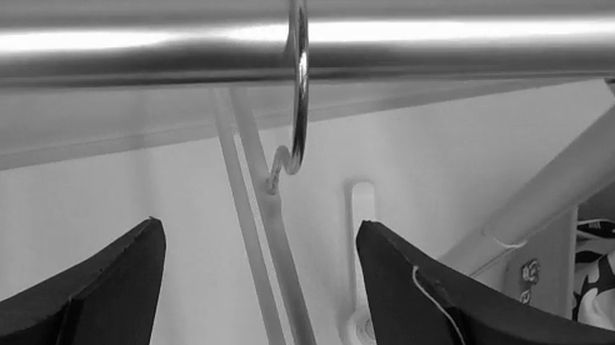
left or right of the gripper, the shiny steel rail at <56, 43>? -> left
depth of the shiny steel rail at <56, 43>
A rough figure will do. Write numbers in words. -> four inches
